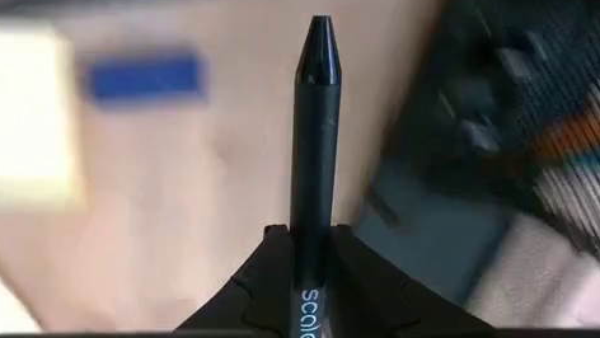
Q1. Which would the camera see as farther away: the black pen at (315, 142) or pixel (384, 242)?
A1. pixel (384, 242)

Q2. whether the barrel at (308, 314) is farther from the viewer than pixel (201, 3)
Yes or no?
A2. no

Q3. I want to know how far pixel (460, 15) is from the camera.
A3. 19 centimeters

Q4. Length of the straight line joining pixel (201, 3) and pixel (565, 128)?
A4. 19 centimeters

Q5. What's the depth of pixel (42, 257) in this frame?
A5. 20 centimeters

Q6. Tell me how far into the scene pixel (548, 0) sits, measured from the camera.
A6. 19 centimeters

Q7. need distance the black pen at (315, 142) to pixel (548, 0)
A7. 16 centimeters

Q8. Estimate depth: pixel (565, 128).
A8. 21 centimeters

